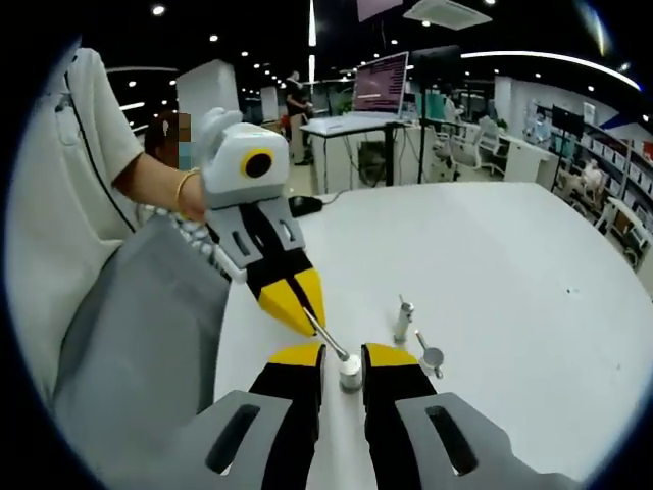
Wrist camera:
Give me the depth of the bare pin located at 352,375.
14.9 centimeters or so.
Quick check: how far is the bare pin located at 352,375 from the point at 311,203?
Approximately 40.2 centimeters.
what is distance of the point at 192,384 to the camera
Around 18.6 centimeters.
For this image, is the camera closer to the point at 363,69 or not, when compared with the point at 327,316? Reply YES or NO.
NO
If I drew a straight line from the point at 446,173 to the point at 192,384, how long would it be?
That's roughly 283.8 centimeters.
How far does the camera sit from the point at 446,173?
It's roughly 230.4 centimeters from the lens.
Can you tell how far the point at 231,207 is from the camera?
It's about 16.7 centimeters away.
